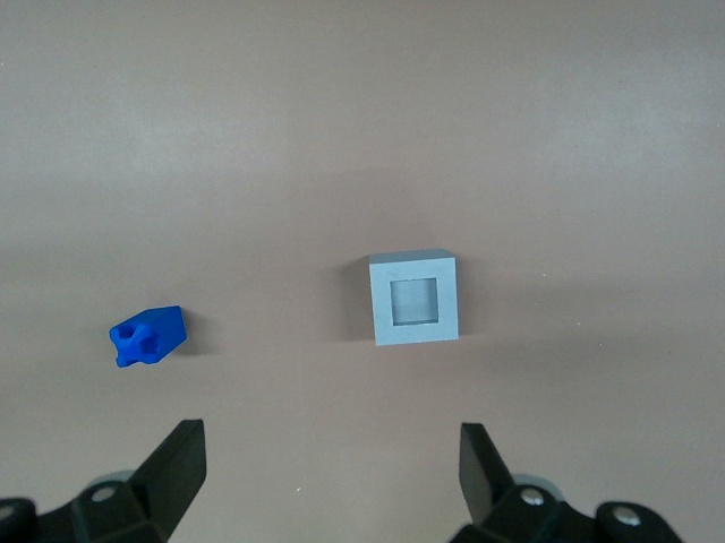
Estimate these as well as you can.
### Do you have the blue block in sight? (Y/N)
Y

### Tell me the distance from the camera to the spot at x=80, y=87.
~50.0 cm

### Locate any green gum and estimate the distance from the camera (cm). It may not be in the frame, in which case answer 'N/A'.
N/A

